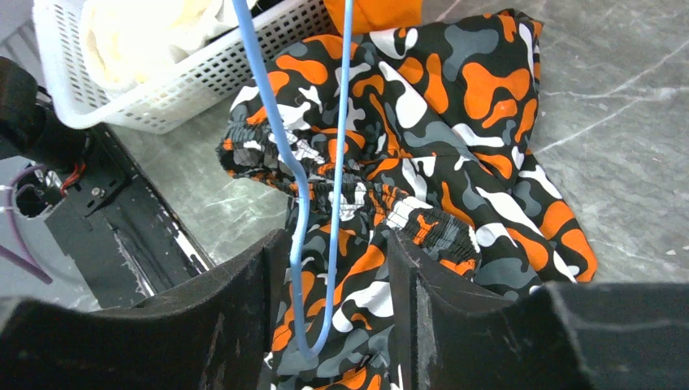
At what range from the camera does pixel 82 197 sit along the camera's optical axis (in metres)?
0.428

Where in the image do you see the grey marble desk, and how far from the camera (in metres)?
(617, 106), 0.340 metres

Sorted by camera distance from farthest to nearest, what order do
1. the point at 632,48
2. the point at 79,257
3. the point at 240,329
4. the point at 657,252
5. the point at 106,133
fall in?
1. the point at 106,133
2. the point at 79,257
3. the point at 632,48
4. the point at 657,252
5. the point at 240,329

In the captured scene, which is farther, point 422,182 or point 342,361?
point 422,182

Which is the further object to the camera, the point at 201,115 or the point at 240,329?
the point at 201,115

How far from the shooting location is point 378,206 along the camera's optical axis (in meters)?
0.293

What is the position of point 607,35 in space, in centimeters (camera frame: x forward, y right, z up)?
(36.4, 26.8, 16.5)

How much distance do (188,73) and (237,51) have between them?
0.176 ft

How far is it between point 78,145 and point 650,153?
2.045 feet

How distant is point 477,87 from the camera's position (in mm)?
289

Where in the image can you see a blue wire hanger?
[276,130]

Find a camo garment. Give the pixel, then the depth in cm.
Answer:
(455, 122), 31.2 cm

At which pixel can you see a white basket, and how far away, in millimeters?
(187, 80), 357 millimeters

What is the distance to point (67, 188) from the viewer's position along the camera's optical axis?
0.437 metres

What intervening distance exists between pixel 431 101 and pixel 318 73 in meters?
0.103

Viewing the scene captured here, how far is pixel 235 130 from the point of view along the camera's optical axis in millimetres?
294

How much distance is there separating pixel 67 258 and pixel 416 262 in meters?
0.473

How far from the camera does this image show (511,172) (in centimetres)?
29.6

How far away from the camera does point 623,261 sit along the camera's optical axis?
29.9cm

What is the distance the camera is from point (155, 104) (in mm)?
370

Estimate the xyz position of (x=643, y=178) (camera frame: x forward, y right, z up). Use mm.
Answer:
(315, 265, 14)
